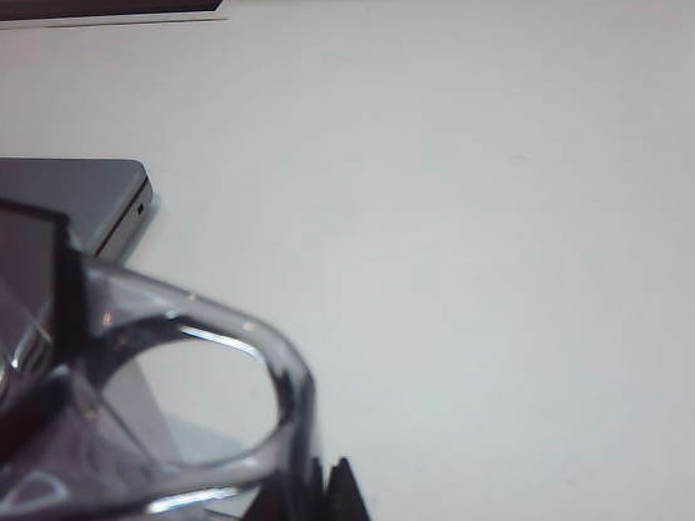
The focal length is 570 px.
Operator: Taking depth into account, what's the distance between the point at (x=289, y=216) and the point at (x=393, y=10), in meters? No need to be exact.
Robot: 0.24
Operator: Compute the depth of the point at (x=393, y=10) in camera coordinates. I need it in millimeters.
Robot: 418
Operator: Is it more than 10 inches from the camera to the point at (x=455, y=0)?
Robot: yes
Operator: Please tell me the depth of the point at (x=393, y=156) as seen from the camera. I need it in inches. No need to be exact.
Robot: 11
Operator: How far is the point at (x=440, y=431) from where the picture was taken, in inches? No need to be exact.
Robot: 7
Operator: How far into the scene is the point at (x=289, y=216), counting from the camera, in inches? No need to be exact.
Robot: 10
